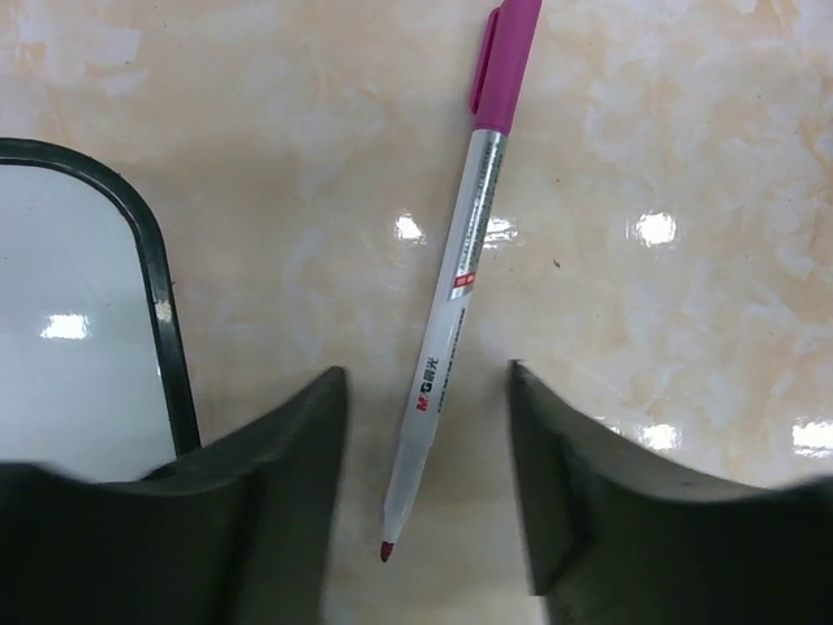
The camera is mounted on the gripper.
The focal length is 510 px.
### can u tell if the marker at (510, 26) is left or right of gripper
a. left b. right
b

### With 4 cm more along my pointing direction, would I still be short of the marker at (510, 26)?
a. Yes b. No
a

